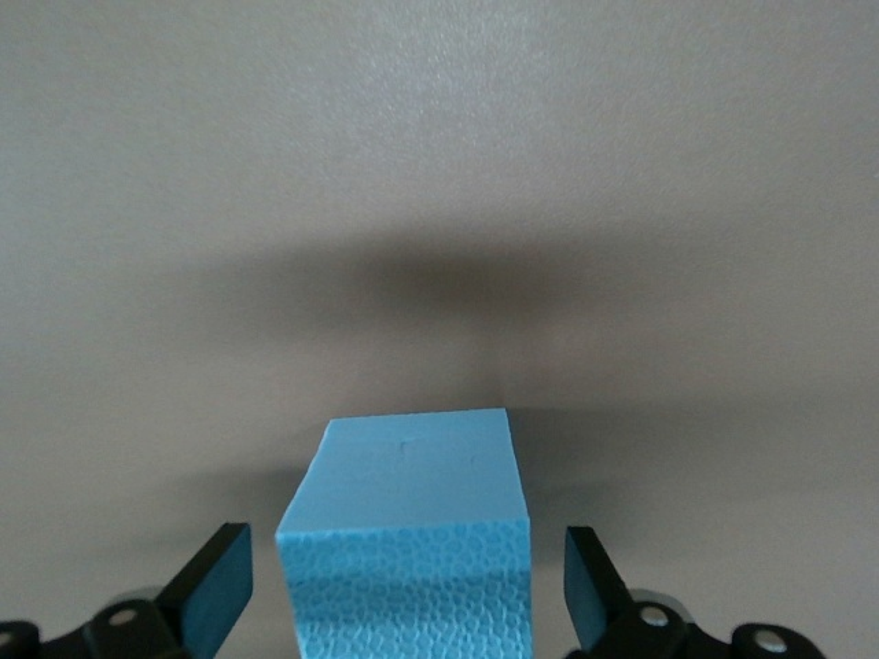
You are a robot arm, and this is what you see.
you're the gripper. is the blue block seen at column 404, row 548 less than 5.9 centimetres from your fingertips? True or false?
True.
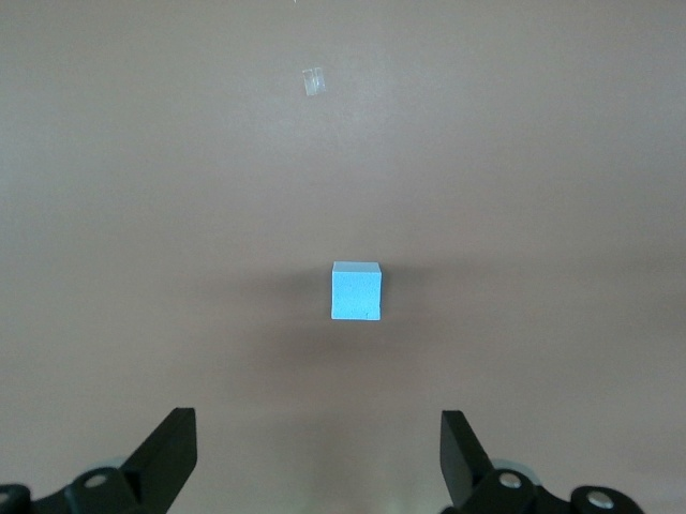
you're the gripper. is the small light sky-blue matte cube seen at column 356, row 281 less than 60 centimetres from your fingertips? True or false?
True.
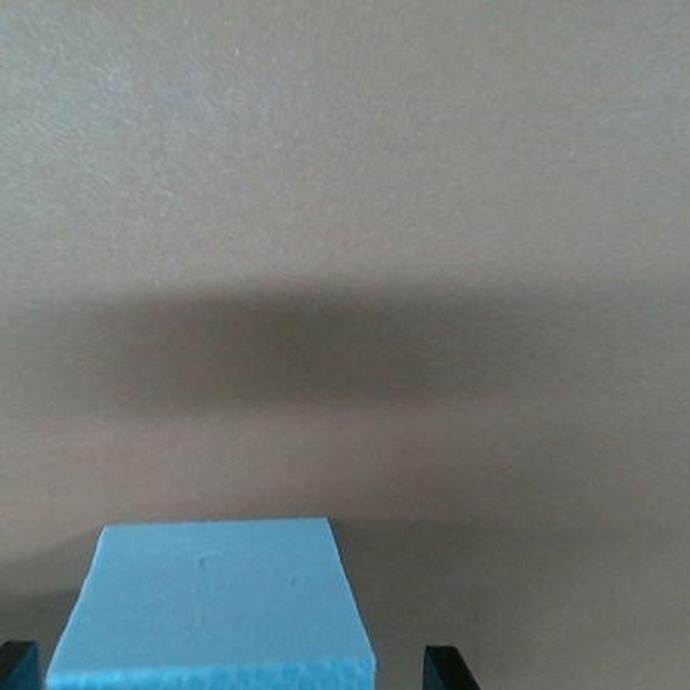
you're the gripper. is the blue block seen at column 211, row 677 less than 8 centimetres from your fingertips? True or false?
True.
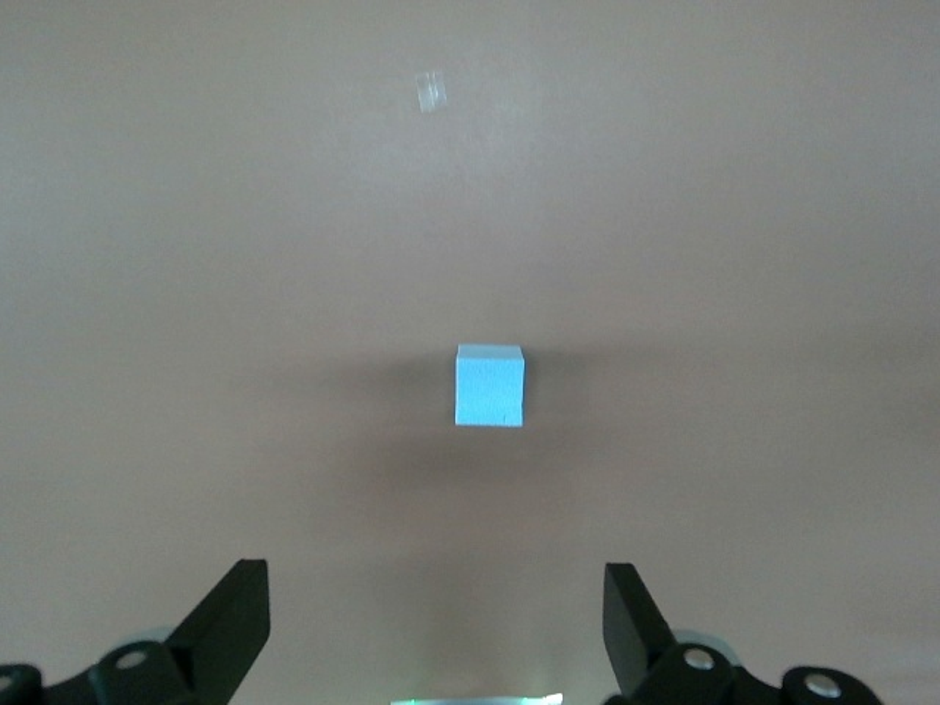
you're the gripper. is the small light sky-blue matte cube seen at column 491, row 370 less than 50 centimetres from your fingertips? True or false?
True.
